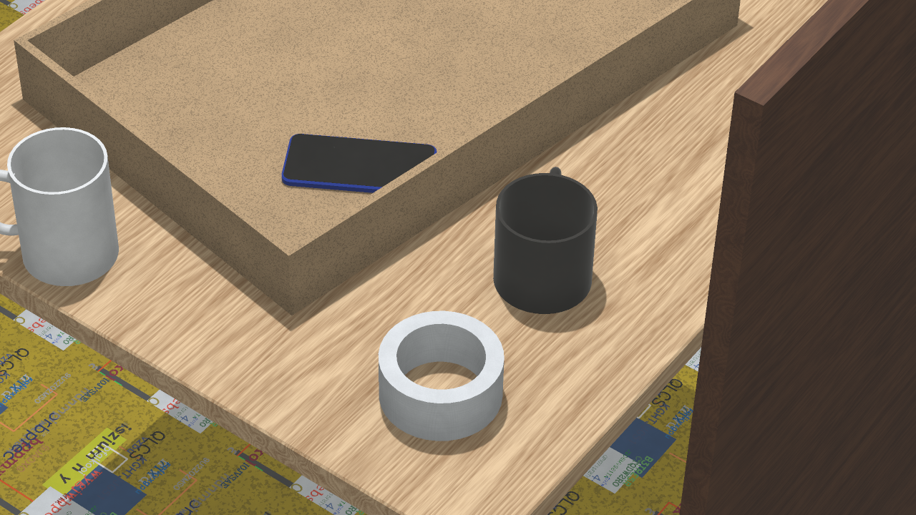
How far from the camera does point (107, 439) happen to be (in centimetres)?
308.7

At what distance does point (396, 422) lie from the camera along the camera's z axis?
6.469 ft

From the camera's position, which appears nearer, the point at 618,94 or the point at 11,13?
the point at 618,94

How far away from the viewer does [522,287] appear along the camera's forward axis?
6.742 feet

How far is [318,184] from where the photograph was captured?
2175mm

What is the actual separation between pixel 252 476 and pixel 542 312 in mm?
1060

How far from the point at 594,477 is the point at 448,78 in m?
0.910

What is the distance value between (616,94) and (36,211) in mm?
587

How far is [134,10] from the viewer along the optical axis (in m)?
2.301

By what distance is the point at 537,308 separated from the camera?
2.068 meters

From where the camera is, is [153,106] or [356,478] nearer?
[356,478]

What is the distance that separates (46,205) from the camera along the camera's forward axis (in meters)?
2.018

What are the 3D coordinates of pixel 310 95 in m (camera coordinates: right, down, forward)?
(-0.144, -0.159, 2.274)

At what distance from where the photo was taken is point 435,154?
2.109 m

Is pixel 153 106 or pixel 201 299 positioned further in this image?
pixel 153 106

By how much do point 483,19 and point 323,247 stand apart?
419 millimetres

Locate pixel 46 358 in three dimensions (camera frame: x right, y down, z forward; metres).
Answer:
(-0.566, 0.139, 3.188)
